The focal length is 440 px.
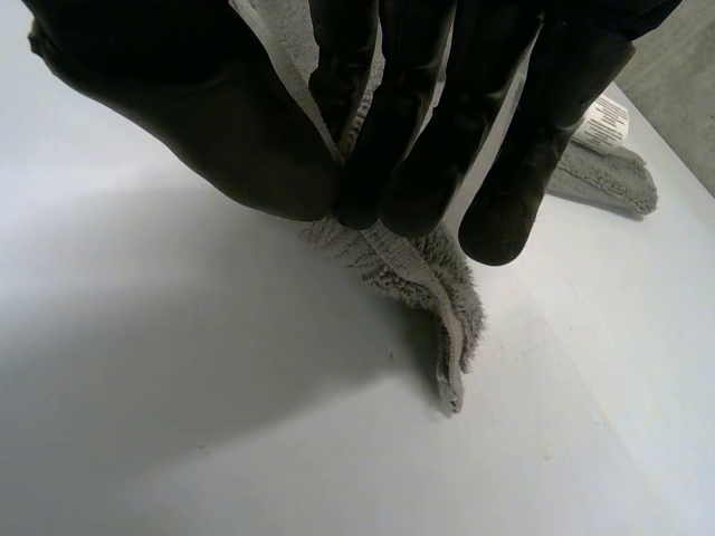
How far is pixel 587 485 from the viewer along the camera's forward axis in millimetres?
167

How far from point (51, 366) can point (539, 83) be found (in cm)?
13.2

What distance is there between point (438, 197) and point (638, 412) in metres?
0.174

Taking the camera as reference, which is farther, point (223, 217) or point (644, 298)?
point (644, 298)

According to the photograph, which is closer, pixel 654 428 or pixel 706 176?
pixel 654 428

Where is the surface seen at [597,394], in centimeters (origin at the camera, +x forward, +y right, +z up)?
(19.9, 11.1, -6.0)

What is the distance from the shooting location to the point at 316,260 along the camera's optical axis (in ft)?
0.510

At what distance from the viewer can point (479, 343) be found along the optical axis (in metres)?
0.177

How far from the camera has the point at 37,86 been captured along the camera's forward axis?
14.0 centimetres

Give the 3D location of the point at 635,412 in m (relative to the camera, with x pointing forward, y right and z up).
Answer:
(0.208, 0.134, -0.071)

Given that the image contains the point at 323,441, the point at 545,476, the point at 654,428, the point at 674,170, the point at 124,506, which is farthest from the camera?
the point at 674,170

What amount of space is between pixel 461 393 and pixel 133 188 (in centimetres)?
12.9

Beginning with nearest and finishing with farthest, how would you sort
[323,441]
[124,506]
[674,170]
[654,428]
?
[124,506], [323,441], [654,428], [674,170]

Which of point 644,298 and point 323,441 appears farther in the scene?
point 644,298

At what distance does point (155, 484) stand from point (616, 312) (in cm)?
24.5

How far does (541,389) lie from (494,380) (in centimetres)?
2.7

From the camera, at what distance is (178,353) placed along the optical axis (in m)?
0.117

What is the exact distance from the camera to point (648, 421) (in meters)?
0.210

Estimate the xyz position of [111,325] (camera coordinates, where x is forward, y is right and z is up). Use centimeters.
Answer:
(11.3, -6.3, -1.6)

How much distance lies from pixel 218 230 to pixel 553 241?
0.194 meters

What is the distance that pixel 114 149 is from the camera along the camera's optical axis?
0.141 meters

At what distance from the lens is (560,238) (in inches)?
10.23

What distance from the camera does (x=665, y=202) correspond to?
41.2 cm
